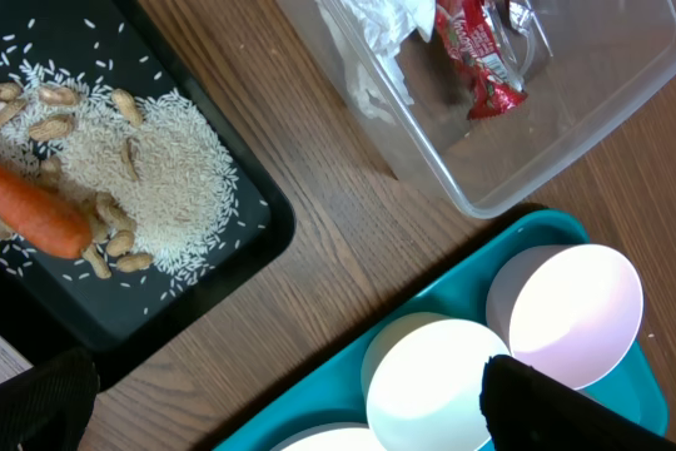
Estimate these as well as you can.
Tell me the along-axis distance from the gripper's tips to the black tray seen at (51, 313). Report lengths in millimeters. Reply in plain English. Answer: The black tray seen at (51, 313) lies ahead of the gripper tips, along the gripper axis, by 154 millimeters.
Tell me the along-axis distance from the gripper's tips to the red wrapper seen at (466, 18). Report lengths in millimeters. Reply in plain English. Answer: The red wrapper seen at (466, 18) lies ahead of the gripper tips, along the gripper axis, by 225 millimeters.
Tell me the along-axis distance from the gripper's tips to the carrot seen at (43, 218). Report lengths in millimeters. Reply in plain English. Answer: The carrot seen at (43, 218) lies ahead of the gripper tips, along the gripper axis, by 143 millimeters.
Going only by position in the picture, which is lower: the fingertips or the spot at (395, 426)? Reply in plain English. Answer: In the picture, the spot at (395, 426) appears lower than the fingertips.
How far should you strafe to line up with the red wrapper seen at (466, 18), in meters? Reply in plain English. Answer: Lining my fingers up with the red wrapper seen at (466, 18) takes a sideways move of 0.114 meters to the right.
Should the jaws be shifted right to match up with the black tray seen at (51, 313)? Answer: no
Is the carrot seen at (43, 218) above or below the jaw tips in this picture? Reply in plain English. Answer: The carrot seen at (43, 218) appears above the jaw tips in the picture.
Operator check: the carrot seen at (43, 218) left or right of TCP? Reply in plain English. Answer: Relative to the gripper, the carrot seen at (43, 218) is on the left.
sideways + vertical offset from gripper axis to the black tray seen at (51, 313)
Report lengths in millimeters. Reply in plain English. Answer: In the tool frame, pointing the fingers straight at the black tray seen at (51, 313) calls for a shift of 165 millimeters to the left and 105 millimeters down.
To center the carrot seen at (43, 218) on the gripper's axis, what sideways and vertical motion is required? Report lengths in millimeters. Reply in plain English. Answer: The sideways and vertical offset from the gripper's axis to the carrot seen at (43, 218) is 145 millimeters to the left and 28 millimeters down.
